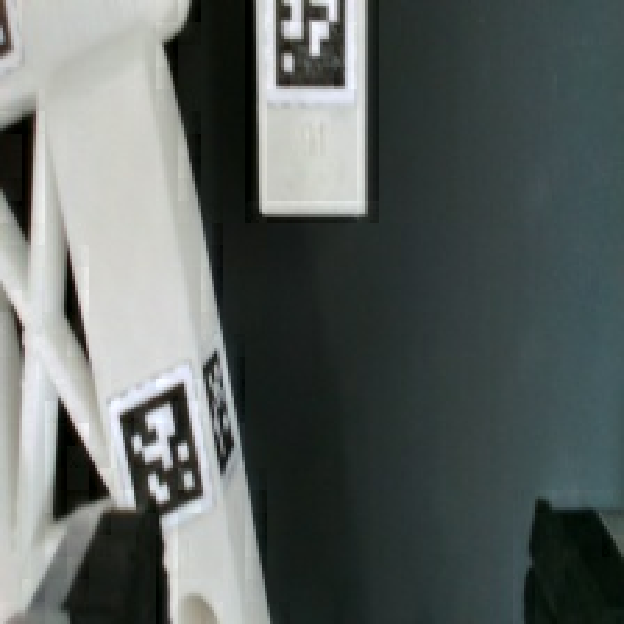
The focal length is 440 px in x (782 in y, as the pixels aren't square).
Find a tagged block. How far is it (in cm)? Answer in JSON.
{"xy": [313, 112], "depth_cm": 12.6}
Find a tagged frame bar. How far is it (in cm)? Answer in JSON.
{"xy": [126, 335], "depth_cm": 13.0}
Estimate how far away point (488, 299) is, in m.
0.159
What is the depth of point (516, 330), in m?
0.159
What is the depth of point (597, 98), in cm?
15.5
